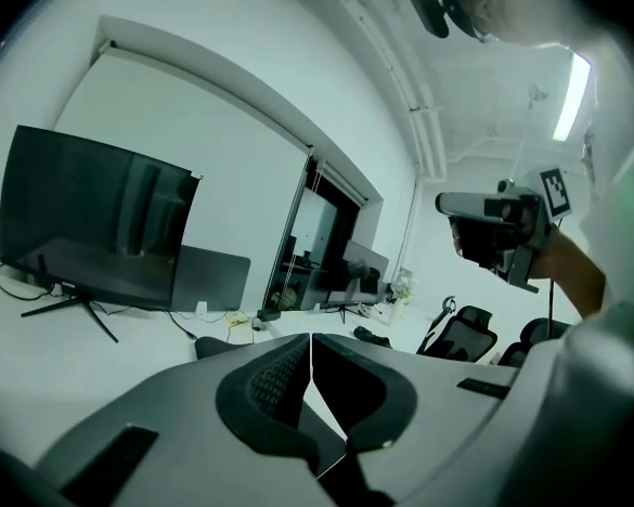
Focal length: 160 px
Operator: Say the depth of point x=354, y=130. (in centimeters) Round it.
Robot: 105 centimeters.
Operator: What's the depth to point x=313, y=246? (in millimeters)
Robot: 1403 millimeters.
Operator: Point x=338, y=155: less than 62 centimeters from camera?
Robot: No.
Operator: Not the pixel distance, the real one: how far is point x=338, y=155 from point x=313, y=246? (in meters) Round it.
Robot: 0.74 meters.
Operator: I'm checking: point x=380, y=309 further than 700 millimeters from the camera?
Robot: Yes.
